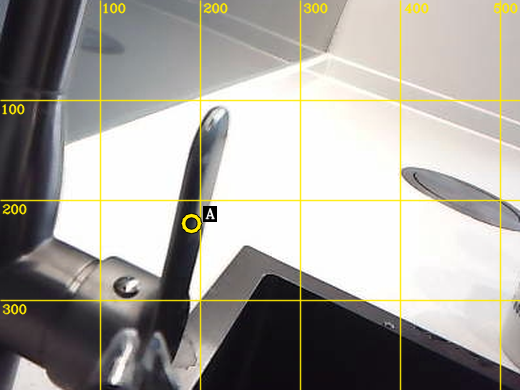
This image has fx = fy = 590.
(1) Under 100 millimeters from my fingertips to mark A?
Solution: yes
